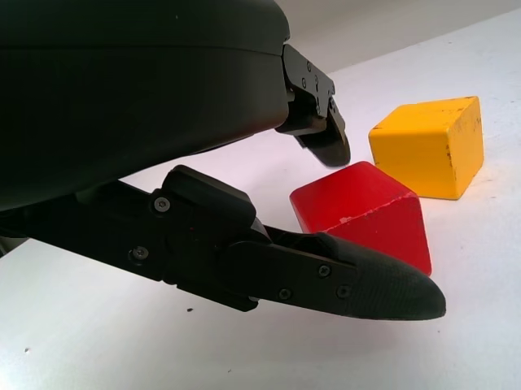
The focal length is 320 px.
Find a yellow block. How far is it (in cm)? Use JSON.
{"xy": [427, 146], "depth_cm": 16.7}
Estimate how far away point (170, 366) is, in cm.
16.1
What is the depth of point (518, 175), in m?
0.176
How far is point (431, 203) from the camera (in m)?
0.184
